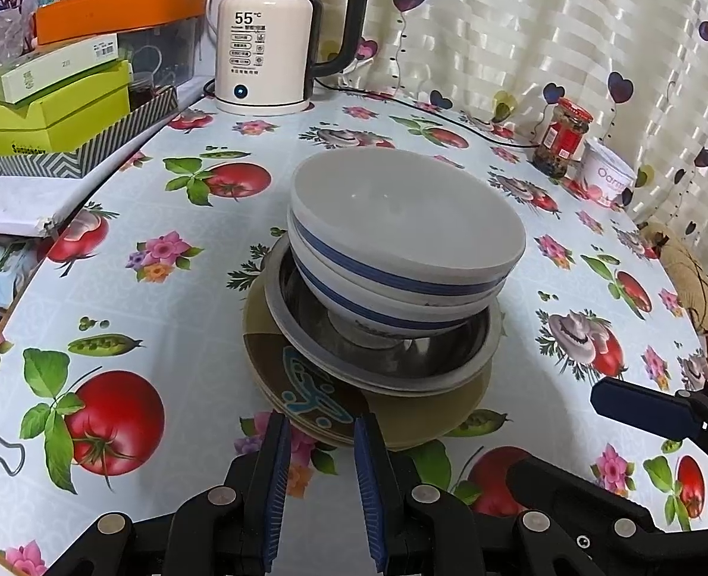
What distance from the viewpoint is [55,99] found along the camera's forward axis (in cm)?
26.4

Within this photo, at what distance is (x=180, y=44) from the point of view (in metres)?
0.49

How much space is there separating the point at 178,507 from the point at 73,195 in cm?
33.8

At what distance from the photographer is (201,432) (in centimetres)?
17.6

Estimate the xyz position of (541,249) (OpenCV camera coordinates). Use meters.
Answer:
(0.207, -0.047, 0.366)

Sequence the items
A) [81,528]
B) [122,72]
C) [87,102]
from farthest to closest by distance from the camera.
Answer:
[122,72] > [87,102] > [81,528]

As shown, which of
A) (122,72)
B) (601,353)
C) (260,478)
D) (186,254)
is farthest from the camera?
(122,72)

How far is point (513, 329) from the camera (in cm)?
27.5

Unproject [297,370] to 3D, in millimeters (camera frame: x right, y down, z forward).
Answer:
(-28, 41, 178)

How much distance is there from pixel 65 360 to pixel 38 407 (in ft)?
0.12

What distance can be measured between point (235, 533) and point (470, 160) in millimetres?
521

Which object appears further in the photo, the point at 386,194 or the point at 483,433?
the point at 483,433

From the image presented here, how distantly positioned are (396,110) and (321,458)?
56.7 centimetres

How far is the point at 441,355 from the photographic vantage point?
0.621ft

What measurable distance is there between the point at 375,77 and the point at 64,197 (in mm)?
541

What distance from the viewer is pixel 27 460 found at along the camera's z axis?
0.434ft

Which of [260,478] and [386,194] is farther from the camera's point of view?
[386,194]

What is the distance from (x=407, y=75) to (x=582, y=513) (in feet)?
2.21

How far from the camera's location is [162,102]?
1.387ft

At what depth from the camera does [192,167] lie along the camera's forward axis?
344mm

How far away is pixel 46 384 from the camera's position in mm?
167

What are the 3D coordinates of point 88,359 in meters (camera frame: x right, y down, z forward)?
(-0.170, 0.041, 0.186)

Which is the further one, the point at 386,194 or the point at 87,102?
the point at 87,102
